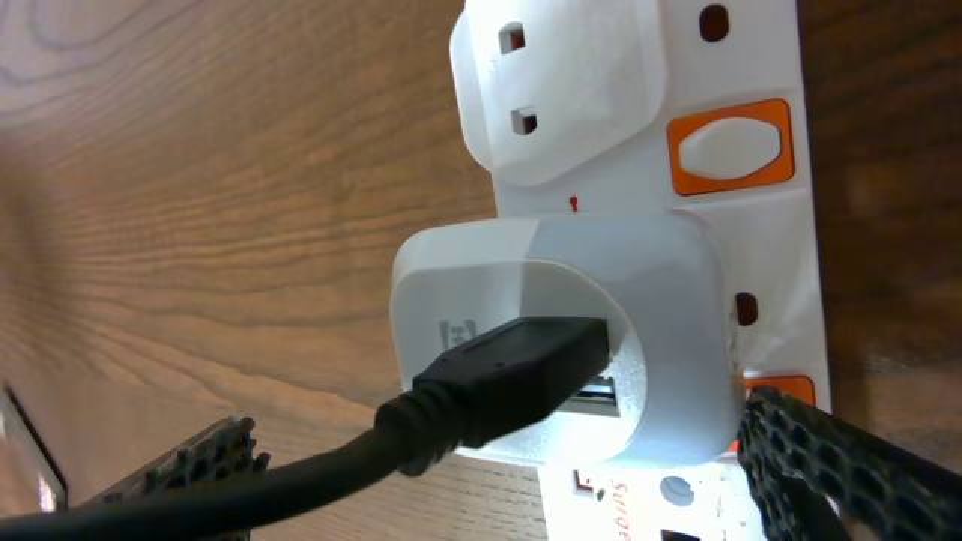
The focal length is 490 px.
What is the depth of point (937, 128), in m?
0.093
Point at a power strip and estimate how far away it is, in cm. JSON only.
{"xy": [633, 96], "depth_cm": 9.5}
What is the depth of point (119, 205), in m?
0.294
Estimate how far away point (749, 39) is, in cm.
8.8
